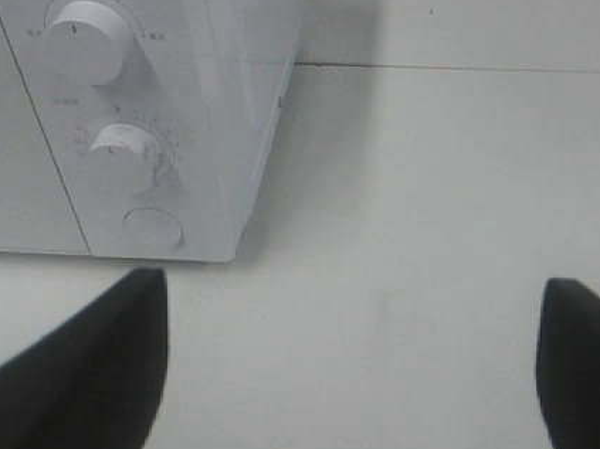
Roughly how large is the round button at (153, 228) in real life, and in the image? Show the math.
Physical span ≈ 3.5 cm
Edge pixels: (125, 228), (182, 228)
Apparent span = 182 - 125 = 57 px
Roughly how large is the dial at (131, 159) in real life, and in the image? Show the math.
Physical span ≈ 3.8 cm
Edge pixels: (94, 140), (161, 174)
Apparent span = √((161 - 94)² + (174 - 140)²) = 75 px
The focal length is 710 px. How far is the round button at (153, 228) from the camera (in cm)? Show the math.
Distance = focal length · physical span / apparent span = 710 · 3.5 / 57 = 43.6 cm
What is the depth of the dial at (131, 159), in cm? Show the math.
Distance = focal length · physical span / apparent span = 710 · 3.8 / 75 = 36.0 cm
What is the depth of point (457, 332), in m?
0.419
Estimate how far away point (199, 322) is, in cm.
43.6
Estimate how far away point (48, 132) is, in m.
0.388
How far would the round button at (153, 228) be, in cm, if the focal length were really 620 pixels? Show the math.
Distance = focal length · physical span / apparent span = 620 · 3.5 / 57 = 38.1 cm
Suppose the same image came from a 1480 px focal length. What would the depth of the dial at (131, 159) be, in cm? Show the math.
Distance = focal length · physical span / apparent span = 1480 · 3.8 / 75 = 75.0 cm
